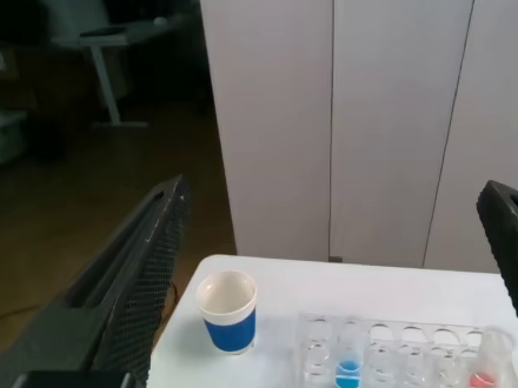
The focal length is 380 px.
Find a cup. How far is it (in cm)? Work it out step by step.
Position in the image: (227, 289)
Endpoints: (226, 271), (226, 353)
Size in pixels = 353 - 271 = 82 px
Physical size ≈ 10.8 cm
Depth = focal length * physical size / size in pixels = 380 * 10.8 / 82 = 50.0 cm
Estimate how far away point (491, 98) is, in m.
1.125
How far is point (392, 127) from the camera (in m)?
1.299
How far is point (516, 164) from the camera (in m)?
1.145
